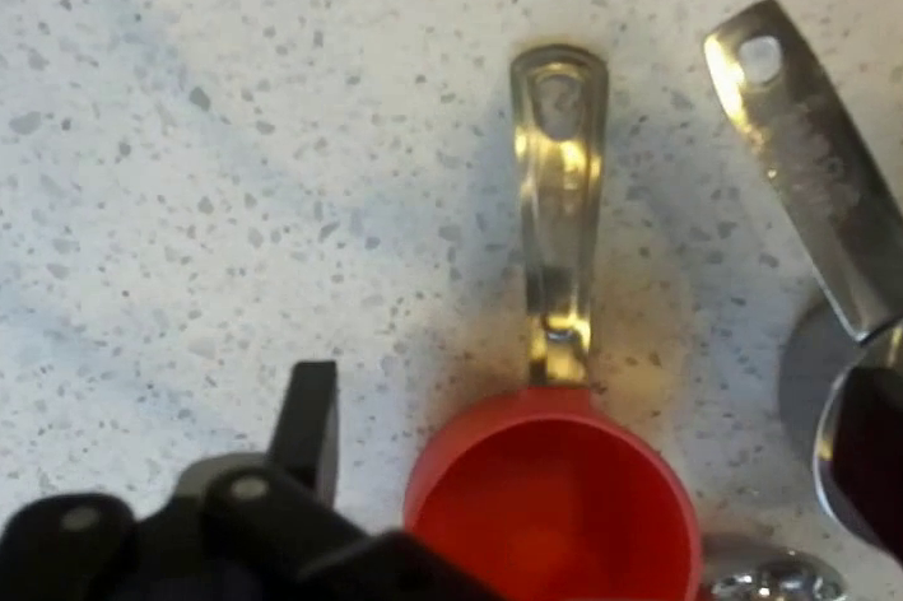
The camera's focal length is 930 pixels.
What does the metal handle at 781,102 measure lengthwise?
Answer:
It's 67 millimeters long.
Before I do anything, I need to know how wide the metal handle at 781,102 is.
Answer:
Approximately 18 millimeters.
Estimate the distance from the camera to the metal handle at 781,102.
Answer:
Approximately 172 millimeters.
